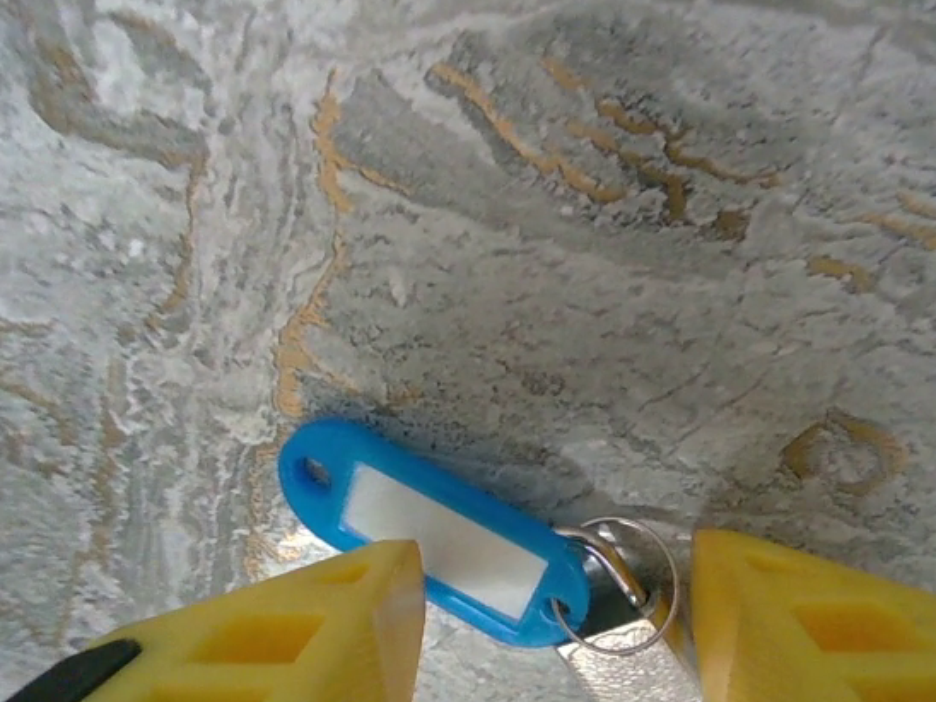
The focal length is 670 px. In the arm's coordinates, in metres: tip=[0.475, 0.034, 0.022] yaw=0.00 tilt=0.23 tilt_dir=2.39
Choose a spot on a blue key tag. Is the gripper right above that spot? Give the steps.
Blue key tag: pixel (359, 489)
Going straight down, the gripper lands at: (556, 567)
Gap right in the image ≈ -0.028 m
Gap up in the image ≈ 0.010 m
Image right, in the arm's axes = (cos(yaw), sin(yaw)) = (cos(0.00), sin(0.00)) = (1.000, 0.000)
Image up, in the arm's axes = (-sin(yaw), cos(yaw)) = (0.000, 1.000)
Move = gap right × image right + gap up × image up = -0.028 × (1.000, 0.000) + 0.010 × (0.000, 1.000) = (-0.028, 0.010) m
Target = tip + move = (0.475, 0.034) + (-0.028, 0.010) = (0.447, 0.044) m
Length of the move = √((-0.028)² + 0.010²) = 0.030 m
Lined up (within 0.02 m)? 0.030 ≥ 0.02, so no
